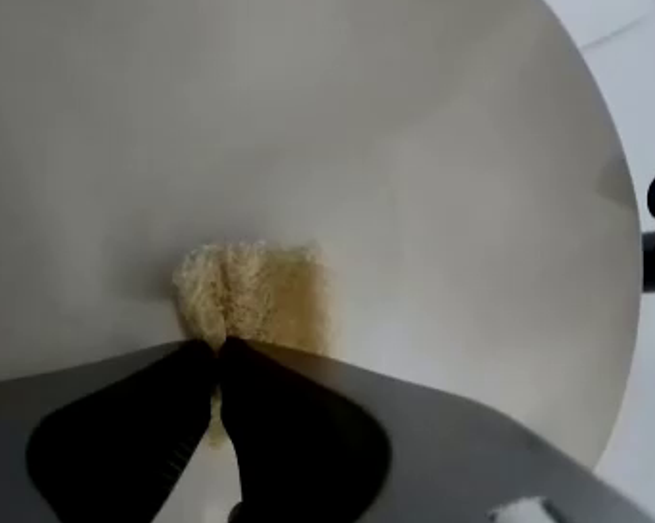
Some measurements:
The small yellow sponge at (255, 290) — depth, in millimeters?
113 millimeters

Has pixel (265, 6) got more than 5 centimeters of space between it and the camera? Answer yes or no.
yes

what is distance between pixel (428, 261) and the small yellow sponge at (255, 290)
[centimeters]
7.3 centimeters

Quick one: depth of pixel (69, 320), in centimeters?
7.7 centimeters

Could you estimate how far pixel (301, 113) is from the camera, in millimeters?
92 millimeters

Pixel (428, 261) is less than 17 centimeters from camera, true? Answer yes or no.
yes

